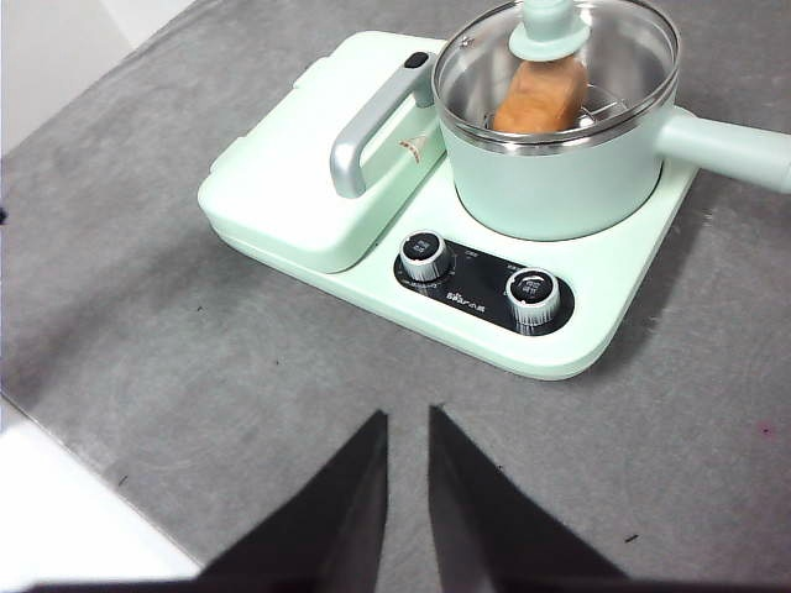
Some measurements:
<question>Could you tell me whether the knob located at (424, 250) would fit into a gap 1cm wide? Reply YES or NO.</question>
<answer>NO.</answer>
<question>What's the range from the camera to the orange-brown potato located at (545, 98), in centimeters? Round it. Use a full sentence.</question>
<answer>The orange-brown potato located at (545, 98) has a depth from the camera of 36cm.</answer>
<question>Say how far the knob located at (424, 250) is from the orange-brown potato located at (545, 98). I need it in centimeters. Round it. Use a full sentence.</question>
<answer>Going straight from the knob located at (424, 250) to the orange-brown potato located at (545, 98) covers 13cm.</answer>
